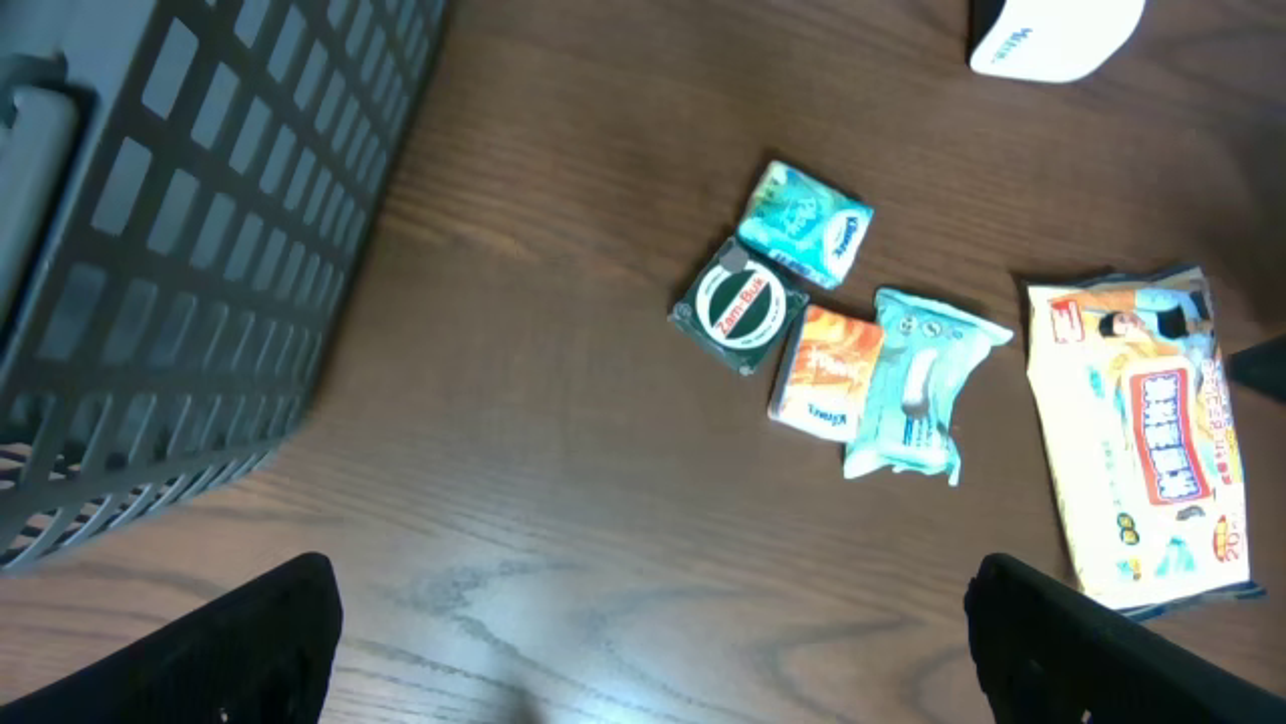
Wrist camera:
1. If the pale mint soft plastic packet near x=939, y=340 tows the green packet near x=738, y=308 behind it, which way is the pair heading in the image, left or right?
right
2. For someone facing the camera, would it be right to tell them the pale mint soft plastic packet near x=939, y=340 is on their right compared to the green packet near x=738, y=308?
no
